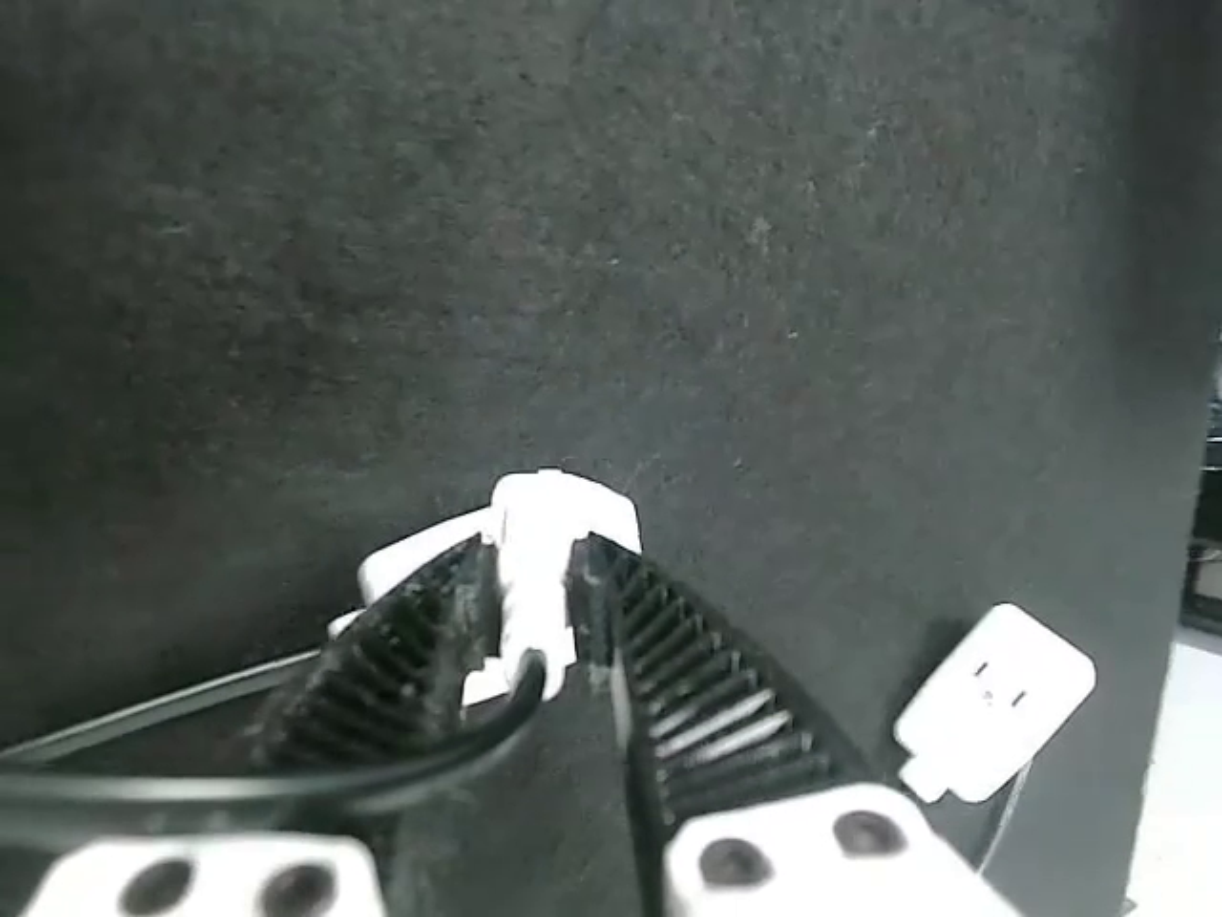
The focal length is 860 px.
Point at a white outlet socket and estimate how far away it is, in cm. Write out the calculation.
Pixel: (993, 702)
Opposite edges: (915, 791), (1056, 633)
Size in pixels = sqrt((1056 - 915)**2 + (791 - 633)**2) = 212 px
True size ~ 5.8 cm
Depth = focal length * true size / size in pixels = 860 * 5.8 / 212 = 23.5 cm
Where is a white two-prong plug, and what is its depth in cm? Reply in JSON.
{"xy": [556, 509], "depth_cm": 13.6}
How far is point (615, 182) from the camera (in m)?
0.175
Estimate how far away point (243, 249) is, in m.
0.141
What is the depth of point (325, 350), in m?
0.150
